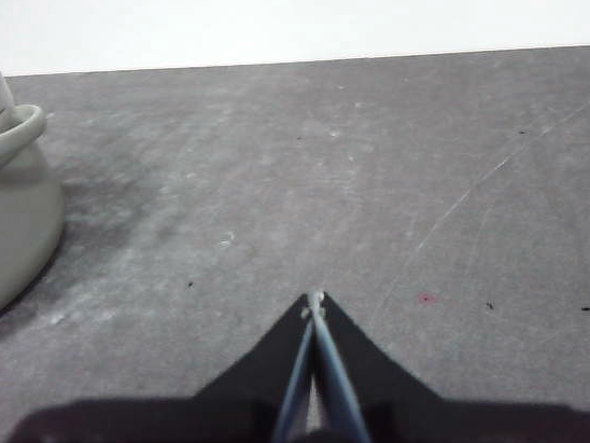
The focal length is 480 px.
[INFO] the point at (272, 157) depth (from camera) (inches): 19
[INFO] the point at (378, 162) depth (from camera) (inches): 18
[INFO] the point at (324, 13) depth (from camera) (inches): 28
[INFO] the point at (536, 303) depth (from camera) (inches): 11
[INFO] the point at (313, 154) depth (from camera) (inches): 19
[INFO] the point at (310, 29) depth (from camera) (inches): 29
